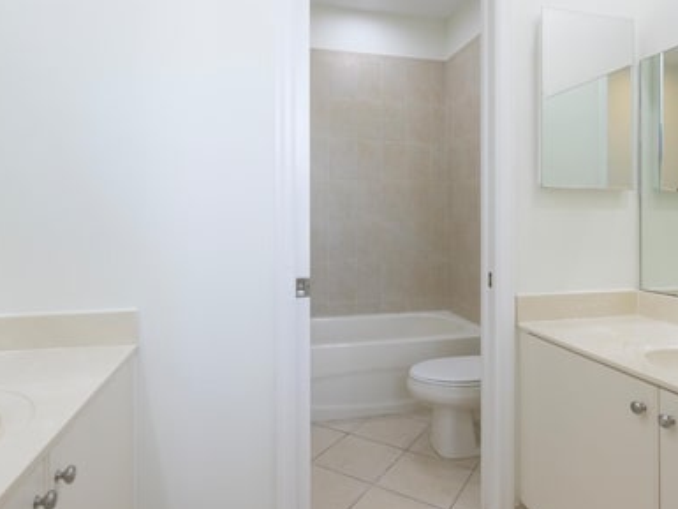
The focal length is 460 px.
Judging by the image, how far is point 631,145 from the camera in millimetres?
1725

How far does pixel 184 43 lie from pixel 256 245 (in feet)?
2.14

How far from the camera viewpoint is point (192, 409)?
146cm

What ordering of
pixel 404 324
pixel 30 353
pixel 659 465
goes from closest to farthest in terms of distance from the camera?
pixel 659 465 < pixel 30 353 < pixel 404 324

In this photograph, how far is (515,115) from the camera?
1633 mm

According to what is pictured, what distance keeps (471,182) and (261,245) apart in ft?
6.65

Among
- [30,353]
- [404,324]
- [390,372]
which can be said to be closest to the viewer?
[30,353]

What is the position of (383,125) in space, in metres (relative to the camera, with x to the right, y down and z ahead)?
(0.34, -0.97, 3.39)

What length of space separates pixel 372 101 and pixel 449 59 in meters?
0.68

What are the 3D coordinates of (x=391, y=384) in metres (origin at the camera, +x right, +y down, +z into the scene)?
(0.33, 0.78, 2.84)

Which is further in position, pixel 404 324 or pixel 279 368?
pixel 404 324

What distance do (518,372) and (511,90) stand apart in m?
1.02

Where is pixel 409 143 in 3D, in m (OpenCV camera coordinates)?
(0.54, -0.85, 3.45)

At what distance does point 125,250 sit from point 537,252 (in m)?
1.39

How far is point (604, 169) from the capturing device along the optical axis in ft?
5.56

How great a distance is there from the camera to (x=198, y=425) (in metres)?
1.47

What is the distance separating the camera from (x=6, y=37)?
51.1 inches

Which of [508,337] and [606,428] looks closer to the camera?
[606,428]

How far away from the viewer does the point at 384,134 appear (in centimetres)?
340

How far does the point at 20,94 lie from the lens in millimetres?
1316

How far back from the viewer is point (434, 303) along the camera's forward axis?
3527 millimetres

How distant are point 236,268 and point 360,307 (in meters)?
2.04

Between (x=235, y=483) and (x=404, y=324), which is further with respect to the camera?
(x=404, y=324)
